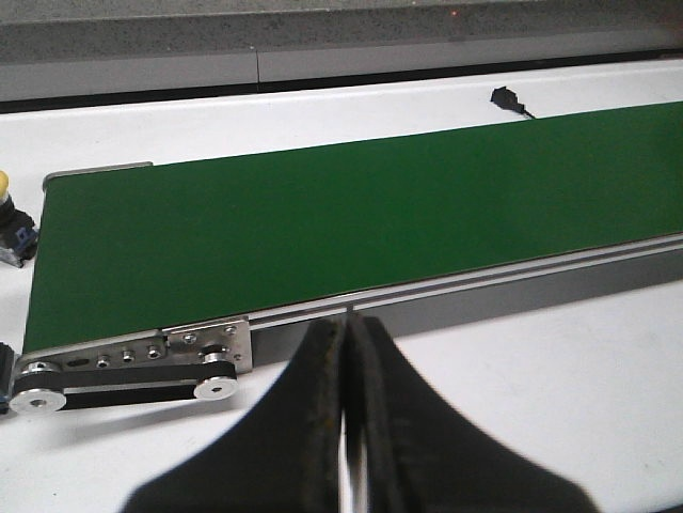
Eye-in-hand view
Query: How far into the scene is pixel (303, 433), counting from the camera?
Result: Approx. 2.8 in.
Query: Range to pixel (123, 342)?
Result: Approx. 12.1 in.
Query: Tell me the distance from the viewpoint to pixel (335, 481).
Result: Approx. 2.9 in.
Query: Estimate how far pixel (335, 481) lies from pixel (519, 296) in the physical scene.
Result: Approx. 14.1 in.
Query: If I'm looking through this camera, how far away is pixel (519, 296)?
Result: Approx. 15.9 in.
